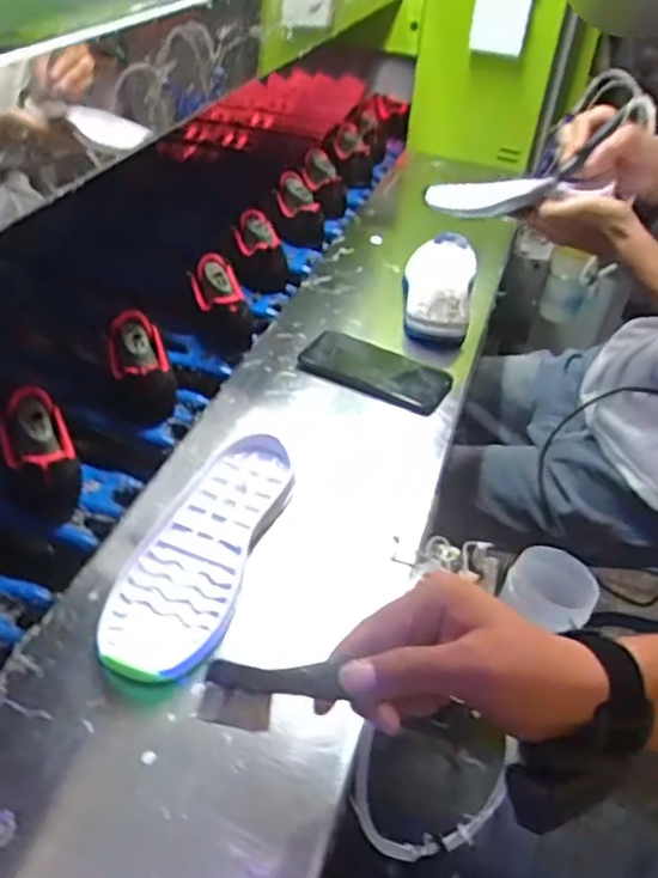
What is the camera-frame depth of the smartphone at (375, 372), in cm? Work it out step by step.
Opposite edges: (307, 347), (445, 397)
Real span across the line of sight ≈ 15.6 cm
Span in pixels = √((445 − 307)² + (397 − 347)²) = 147 px
Focal length ≈ 690 px
Depth = focal length × real span ÷ span in pixels = 690 × 15.6 ÷ 147 = 73.2 cm
